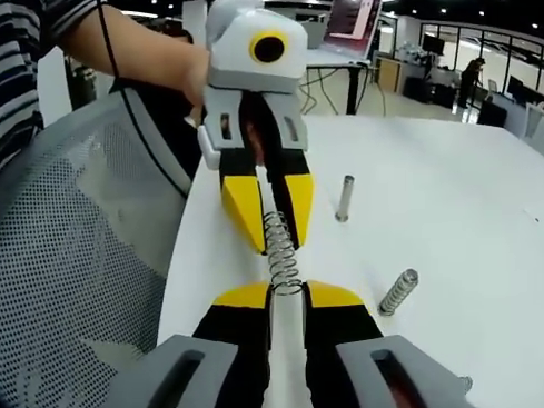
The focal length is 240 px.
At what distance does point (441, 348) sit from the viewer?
0.14 meters

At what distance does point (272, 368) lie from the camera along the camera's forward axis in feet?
0.49

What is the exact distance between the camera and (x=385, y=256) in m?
0.23

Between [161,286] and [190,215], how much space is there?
10.0cm

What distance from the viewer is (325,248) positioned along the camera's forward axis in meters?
0.24

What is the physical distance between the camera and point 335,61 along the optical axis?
20.86 inches

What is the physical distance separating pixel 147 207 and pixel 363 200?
281 millimetres

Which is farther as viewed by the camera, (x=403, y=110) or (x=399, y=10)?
(x=399, y=10)

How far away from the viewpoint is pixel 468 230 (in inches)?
9.44

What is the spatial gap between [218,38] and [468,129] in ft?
2.80

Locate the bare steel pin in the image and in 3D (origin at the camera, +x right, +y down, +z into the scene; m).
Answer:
(345, 198), at (0.083, -0.006, 0.260)

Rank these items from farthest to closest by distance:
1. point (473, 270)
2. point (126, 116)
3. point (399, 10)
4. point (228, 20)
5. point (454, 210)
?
point (399, 10) → point (454, 210) → point (126, 116) → point (473, 270) → point (228, 20)

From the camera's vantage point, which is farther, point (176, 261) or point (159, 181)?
point (159, 181)

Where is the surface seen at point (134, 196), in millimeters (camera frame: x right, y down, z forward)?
(-163, -6, 246)

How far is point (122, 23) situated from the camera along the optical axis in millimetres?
185

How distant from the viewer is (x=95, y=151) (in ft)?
0.67

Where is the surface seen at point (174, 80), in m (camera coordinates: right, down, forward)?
(-0.113, -0.138, 0.226)

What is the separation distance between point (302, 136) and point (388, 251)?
16.0 centimetres
